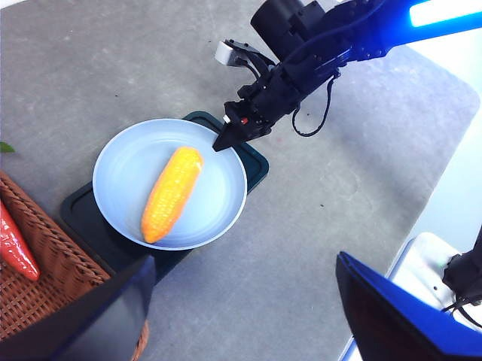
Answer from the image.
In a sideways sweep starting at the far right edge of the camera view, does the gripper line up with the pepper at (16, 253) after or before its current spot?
after
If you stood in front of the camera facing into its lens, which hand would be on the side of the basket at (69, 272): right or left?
right
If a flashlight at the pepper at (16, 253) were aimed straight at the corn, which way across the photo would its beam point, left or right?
right
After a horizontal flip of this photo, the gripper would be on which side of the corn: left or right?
left
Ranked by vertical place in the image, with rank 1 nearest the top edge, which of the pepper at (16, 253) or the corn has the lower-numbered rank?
the corn
